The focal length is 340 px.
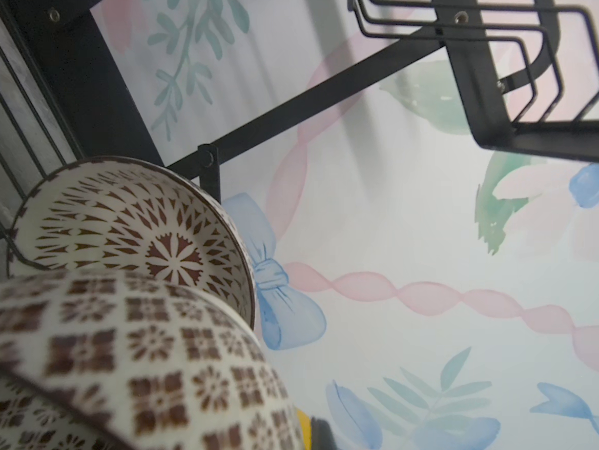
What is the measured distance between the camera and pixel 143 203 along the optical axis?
163 mm

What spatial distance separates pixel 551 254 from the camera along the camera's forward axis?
0.899 feet

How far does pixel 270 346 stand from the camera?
31.7 centimetres

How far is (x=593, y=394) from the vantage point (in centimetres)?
30.6

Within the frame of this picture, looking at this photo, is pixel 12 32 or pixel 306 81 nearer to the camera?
pixel 12 32

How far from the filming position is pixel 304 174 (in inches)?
10.66

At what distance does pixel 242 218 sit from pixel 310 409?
7.58 inches

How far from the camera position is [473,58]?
0.157 metres

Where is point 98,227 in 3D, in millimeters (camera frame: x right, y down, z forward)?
(-96, 1, 163)

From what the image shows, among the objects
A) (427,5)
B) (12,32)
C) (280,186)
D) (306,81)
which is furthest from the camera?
(280,186)

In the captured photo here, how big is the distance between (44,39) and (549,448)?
49.9cm

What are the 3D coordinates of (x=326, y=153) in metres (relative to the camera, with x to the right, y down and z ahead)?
(0.019, -0.050, 0.265)

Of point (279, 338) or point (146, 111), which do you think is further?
point (279, 338)

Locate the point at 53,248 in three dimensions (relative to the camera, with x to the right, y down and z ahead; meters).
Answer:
(-0.112, 0.010, 0.155)

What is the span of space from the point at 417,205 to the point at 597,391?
23.5 centimetres

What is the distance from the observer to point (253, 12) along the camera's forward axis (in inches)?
9.50

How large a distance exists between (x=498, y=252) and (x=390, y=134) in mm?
126

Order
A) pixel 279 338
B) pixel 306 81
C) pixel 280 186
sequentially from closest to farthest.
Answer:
1. pixel 306 81
2. pixel 280 186
3. pixel 279 338

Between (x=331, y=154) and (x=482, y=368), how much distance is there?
8.91 inches

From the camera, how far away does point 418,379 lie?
316 millimetres

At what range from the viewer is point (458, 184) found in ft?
0.868

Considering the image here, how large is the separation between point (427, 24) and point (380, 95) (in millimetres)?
91

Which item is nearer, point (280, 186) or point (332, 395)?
point (280, 186)
